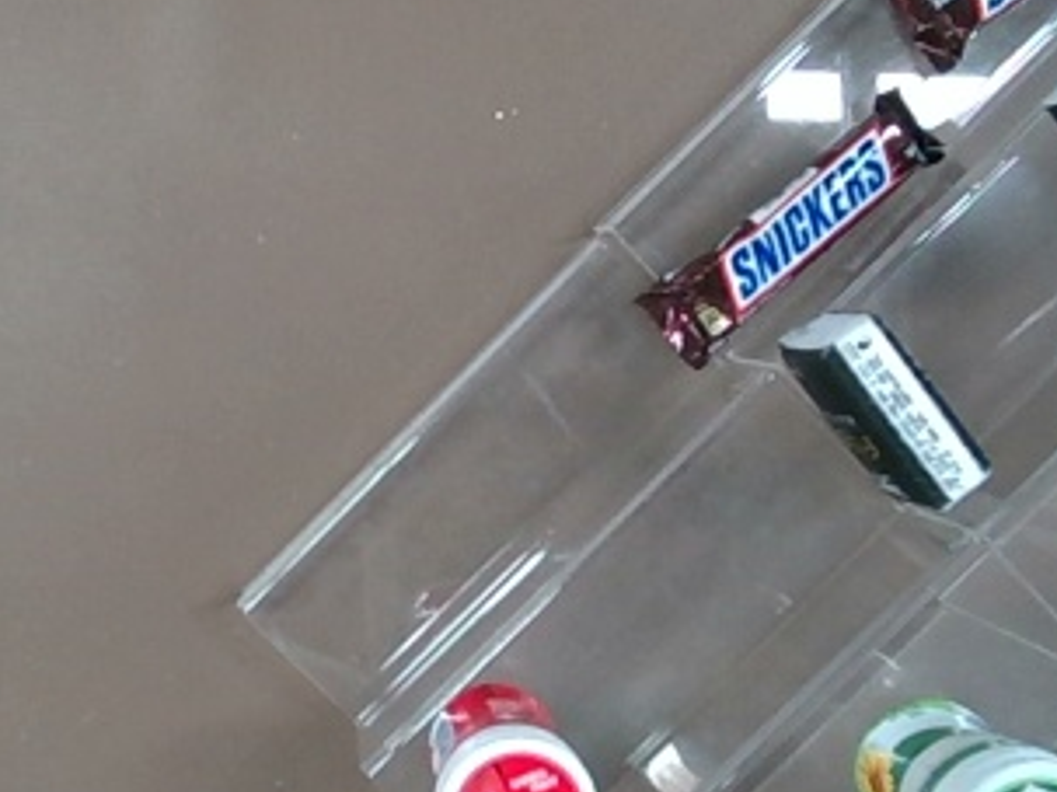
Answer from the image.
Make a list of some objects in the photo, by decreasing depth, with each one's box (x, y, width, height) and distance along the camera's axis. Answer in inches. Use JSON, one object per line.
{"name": "chocolate bar", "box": [638, 91, 304, 279], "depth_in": 21.1}
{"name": "chocolate bar", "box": [781, 314, 210, 195], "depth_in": 18.0}

